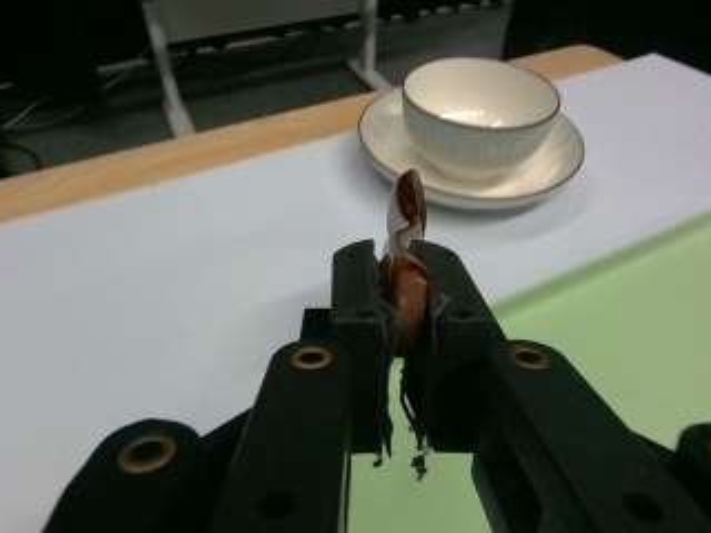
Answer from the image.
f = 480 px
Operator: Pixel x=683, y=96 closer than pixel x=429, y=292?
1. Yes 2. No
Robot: 2
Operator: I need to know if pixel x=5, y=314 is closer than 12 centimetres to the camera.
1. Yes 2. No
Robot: 2
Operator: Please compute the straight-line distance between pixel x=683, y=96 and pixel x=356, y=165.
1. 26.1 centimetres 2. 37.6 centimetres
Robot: 2
